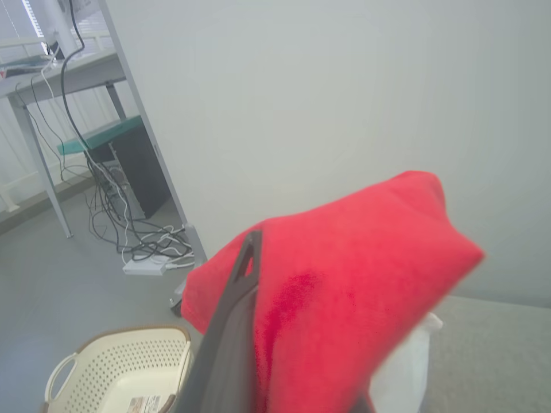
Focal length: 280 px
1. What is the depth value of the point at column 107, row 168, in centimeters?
143.1 centimeters
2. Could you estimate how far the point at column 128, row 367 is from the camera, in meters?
0.712 meters
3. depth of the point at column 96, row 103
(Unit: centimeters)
206.8 centimeters
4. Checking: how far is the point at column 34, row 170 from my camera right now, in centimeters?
212.7 centimeters
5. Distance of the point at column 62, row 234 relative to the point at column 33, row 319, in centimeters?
77.2 centimeters
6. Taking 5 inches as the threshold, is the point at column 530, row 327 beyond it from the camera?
Yep
